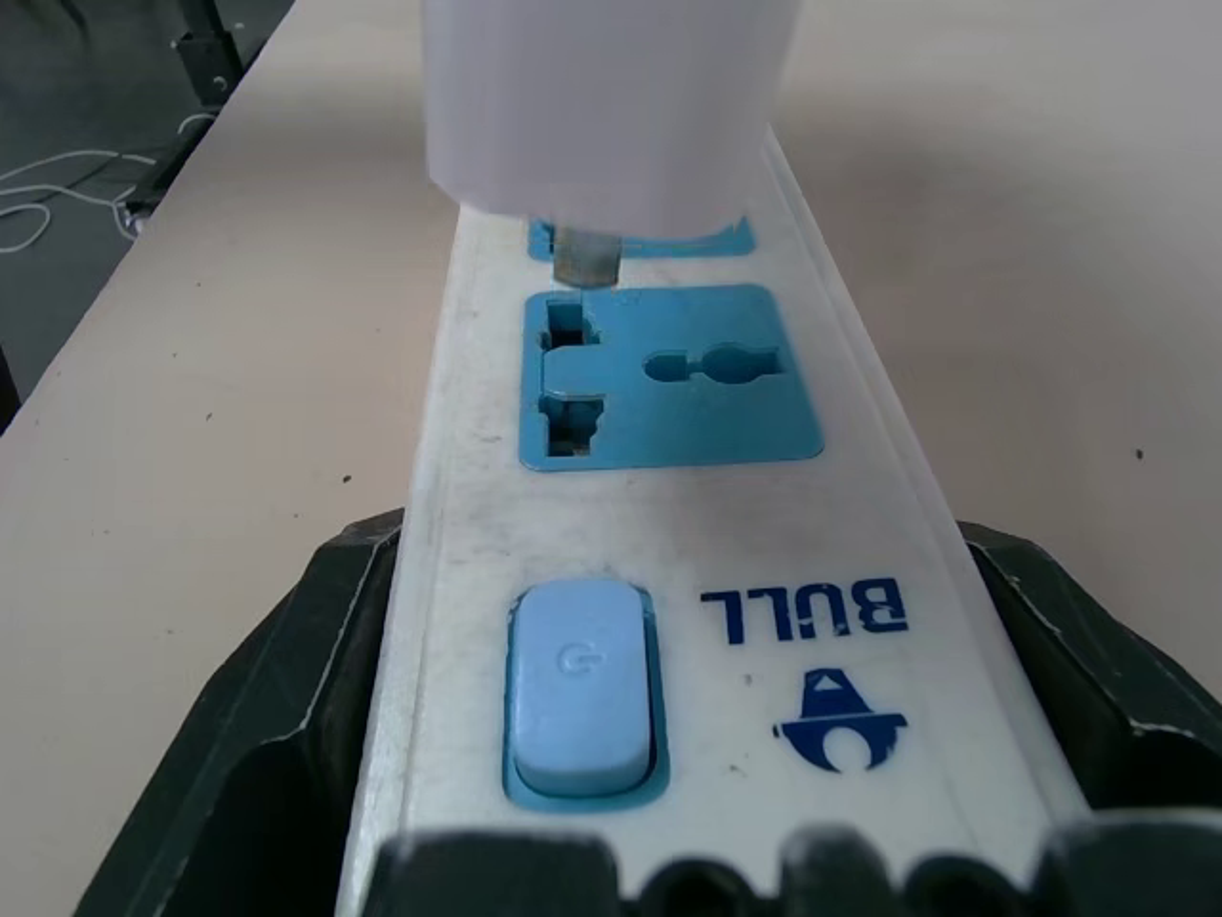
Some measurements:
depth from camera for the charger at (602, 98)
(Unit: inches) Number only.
2
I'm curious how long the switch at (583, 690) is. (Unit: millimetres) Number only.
18
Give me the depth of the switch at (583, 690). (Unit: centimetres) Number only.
6
